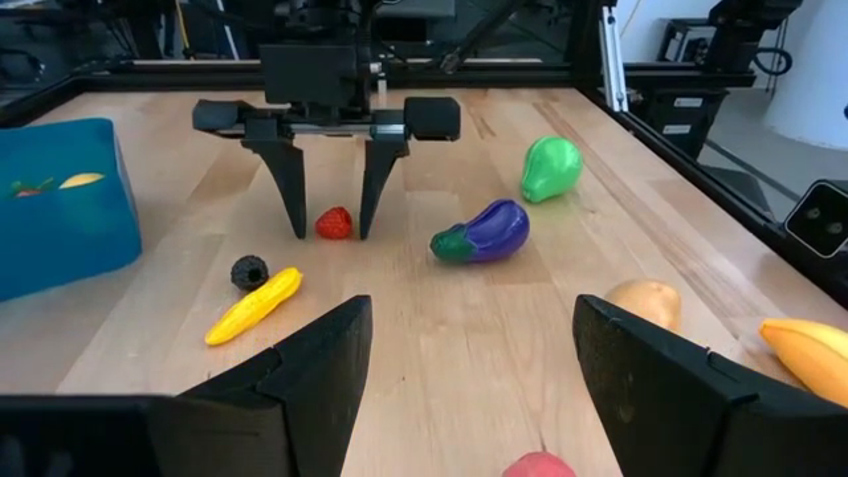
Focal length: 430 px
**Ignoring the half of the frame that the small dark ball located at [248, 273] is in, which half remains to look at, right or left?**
right

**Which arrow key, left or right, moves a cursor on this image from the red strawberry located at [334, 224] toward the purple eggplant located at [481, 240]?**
right

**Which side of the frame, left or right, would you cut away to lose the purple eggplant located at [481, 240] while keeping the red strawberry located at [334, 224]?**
right

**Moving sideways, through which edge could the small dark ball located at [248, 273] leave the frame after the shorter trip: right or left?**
left

